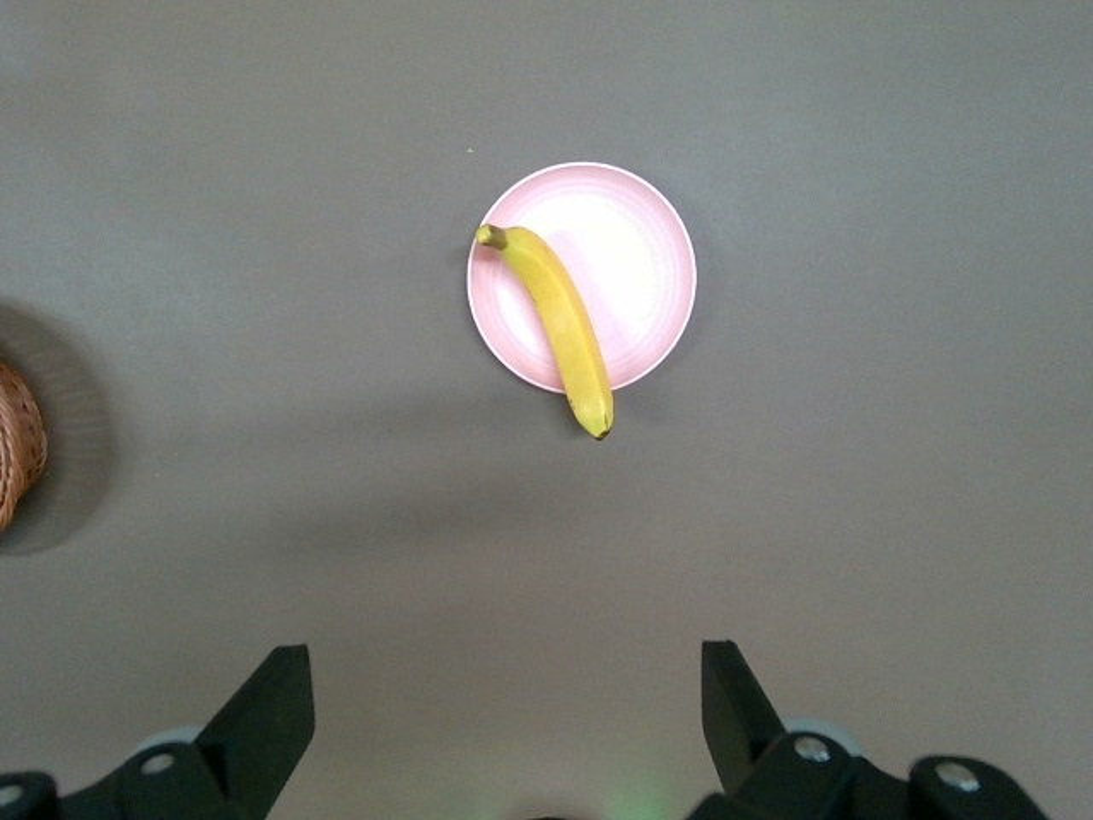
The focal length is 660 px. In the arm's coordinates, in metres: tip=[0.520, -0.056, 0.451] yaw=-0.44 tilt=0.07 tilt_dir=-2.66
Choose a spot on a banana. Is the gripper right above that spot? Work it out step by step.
Banana: at (559, 306)
Where the gripper would land: (554, 394)
Gap right in the image: about 0.007 m
Gap up in the image: about 0.081 m
Image right, in the arm's axes = (cos(yaw), sin(yaw)) = (cos(-0.44), sin(-0.44)) = (0.905, -0.426)
Image up, in the arm's axes = (-sin(yaw), cos(yaw)) = (0.426, 0.905)
Move = gap right * image right + gap up * image up = 0.007 * (0.905, -0.426) + 0.081 * (0.426, 0.905) = (0.041, 0.070) m
Goal = tip + move = (0.520, -0.056) + (0.041, 0.070) = (0.561, 0.014) m
Distance to move = sqrt(0.041^2 + 0.070^2) = 0.081 m
Lined up (within 0.02 m)? 0.081 >= 0.02, so no
